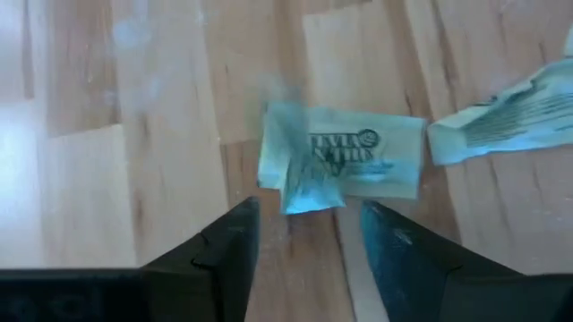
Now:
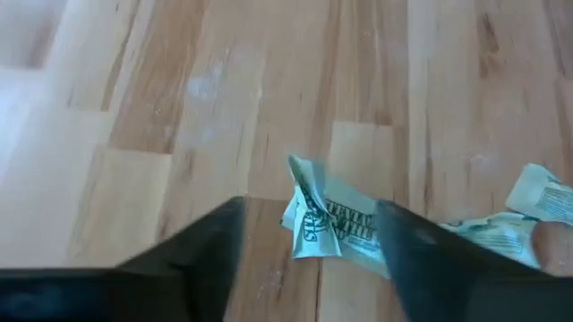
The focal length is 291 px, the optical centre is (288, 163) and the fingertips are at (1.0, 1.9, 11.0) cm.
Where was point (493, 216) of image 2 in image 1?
[539, 73]
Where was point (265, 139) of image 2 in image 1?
[223, 72]
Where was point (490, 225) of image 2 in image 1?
[536, 87]
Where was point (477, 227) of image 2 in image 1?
[518, 96]
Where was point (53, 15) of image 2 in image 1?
out of view
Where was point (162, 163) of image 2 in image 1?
[113, 136]
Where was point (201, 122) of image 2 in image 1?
[143, 75]
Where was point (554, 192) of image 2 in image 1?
out of view
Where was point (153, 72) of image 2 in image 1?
[70, 31]
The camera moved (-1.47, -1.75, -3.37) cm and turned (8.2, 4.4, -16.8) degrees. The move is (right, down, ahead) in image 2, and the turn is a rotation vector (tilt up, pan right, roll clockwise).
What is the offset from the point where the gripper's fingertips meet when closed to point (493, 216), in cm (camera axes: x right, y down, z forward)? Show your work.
Match in image 1: (539, 73)
Lens distortion: small
With the camera's turn undone = (539, 73) rotated by (-8.2, -4.4, 16.8) degrees = (507, 187)
Parallax in y = 187 - 216 = -29 px
Pixels from centre = 187 - 163 = 24 px
Depth = (focal length * move down - pixels from centre * move ahead) / parallax = (291 * (-1.75) - 24 * (-3.37)) / (-29) = (-509.25 - (-80.88)) / (-29) = -428.37 / (-29) = 14.8 cm
Right of the camera ≈ 10.6 cm
Down from the camera ≈ 2.7 cm
From the fingertips = (right, down, depth) - fingertips = (10.6, 2.7, 14.8) - (1.0, 1.9, 11.0) = (9.6, 0.8, 3.8) cm
Between the fingers? no
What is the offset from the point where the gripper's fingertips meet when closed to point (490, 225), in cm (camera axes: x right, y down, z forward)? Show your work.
Match in image 1: (536, 87)
Lens distortion: small
With the camera's turn undone = (536, 87) rotated by (-8.2, -4.4, 16.8) degrees = (503, 199)
Parallax in y = 199 - 225 = -26 px
Pixels from centre = 199 - 163 = 36 px
Depth = (focal length * move down - pixels from centre * move ahead) / parallax = (291 * (-1.75) - 36 * (-3.37)) / (-26) = (-509.25 - (-121.32)) / (-26) = -387.93 / (-26) = 14.9 cm
Right of the camera ≈ 10.5 cm
Down from the camera ≈ 3.2 cm
From the fingertips = (right, down, depth) - fingertips = (10.5, 3.2, 14.9) - (1.0, 1.9, 11.0) = (9.5, 1.3, 3.9) cm
Between the fingers? no
